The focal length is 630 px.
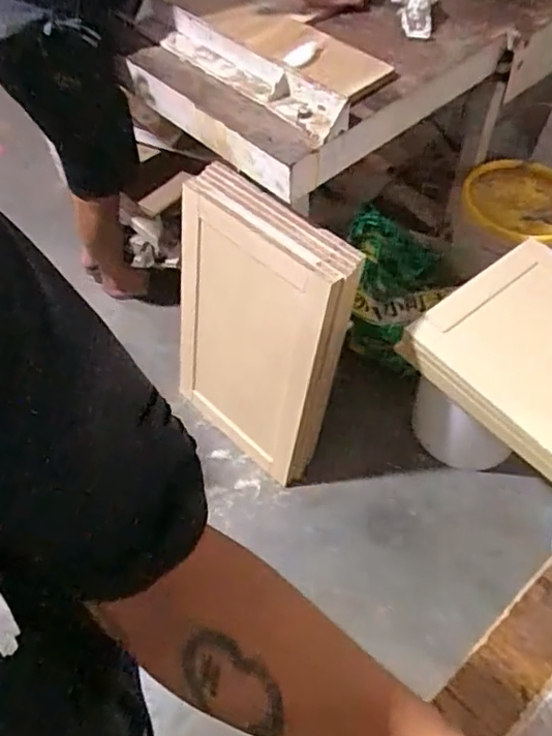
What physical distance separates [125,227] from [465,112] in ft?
3.29

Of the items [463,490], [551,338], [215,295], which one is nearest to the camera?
[551,338]

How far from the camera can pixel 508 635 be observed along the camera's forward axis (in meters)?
0.57

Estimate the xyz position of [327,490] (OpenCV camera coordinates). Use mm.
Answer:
(125, 298, 1588)

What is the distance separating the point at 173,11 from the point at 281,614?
1.19 metres

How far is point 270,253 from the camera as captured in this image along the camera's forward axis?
114.6cm

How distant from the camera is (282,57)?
44.16 inches

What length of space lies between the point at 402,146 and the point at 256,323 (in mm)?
710

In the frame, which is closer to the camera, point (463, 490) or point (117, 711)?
point (117, 711)

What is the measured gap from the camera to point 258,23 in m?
1.19

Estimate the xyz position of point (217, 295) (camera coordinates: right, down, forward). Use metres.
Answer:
(-0.123, -0.154, 1.318)

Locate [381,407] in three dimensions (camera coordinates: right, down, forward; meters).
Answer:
(0.274, 0.101, 1.660)

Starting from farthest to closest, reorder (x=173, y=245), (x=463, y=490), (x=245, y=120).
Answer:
(x=173, y=245) → (x=463, y=490) → (x=245, y=120)

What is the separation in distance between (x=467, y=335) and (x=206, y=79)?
27.50 inches

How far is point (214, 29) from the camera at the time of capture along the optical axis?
1.15 metres

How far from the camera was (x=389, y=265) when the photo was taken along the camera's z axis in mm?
1691

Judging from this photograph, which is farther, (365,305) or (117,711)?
(365,305)

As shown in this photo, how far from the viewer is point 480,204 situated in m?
1.54

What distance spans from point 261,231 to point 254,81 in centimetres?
26.9

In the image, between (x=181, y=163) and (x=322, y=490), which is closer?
(x=322, y=490)

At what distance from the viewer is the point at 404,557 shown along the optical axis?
4.904 feet

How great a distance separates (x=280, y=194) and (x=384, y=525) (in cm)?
83.5

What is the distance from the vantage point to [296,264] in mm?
1119
